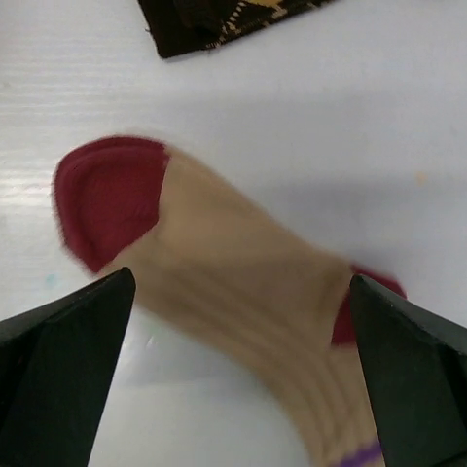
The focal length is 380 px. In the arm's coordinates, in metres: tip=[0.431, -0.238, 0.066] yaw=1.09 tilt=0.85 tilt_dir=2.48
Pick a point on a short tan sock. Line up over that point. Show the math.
Short tan sock: pixel (216, 268)
Going straight down, the gripper lands at: (226, 266)
Gap right in the picture: about -0.005 m
Gap up in the picture: about -0.001 m
Picture right, in the arm's axes = (cos(yaw), sin(yaw)) = (cos(1.09), sin(1.09)) = (0.462, 0.887)
Picture up, in the arm's axes = (-sin(yaw), cos(yaw)) = (-0.887, 0.462)
Move = gap right * picture right + gap up * picture up = -0.005 * (0.462, 0.887) + (-0.001) * (-0.887, 0.462) = (-0.001, -0.005) m
New position = tip + move = (0.431, -0.238) + (-0.001, -0.005) = (0.430, -0.243) m
Length of the move = sqrt((-0.001)^2 + (-0.005)^2) = 0.005 m
Lined up already (within 0.02 m)? 0.005 < 0.02, so yes
